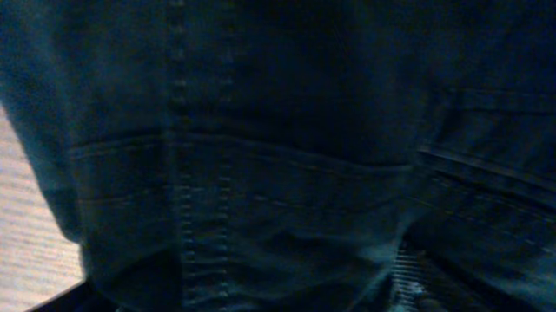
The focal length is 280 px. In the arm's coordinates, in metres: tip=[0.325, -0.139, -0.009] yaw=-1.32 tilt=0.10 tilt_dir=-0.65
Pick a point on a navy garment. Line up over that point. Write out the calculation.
Navy garment: pixel (261, 137)
Going straight down, the gripper lands at: (276, 253)
Error right in the picture: about -0.004 m
Error up in the picture: about 0.040 m
Picture right, in the arm's axes = (cos(yaw), sin(yaw)) = (cos(-1.32), sin(-1.32)) = (0.248, -0.969)
Picture up, in the arm's axes = (-sin(yaw), cos(yaw)) = (0.969, 0.248)
Move = error right * picture right + error up * picture up = -0.004 * (0.248, -0.969) + 0.040 * (0.969, 0.248) = (0.038, 0.014) m
New position = tip + move = (0.325, -0.139) + (0.038, 0.014) = (0.363, -0.125) m
Length of the move = sqrt(0.038^2 + 0.014^2) = 0.040 m
Lined up before moving (within 0.02 m)? 0.040 >= 0.02, so no
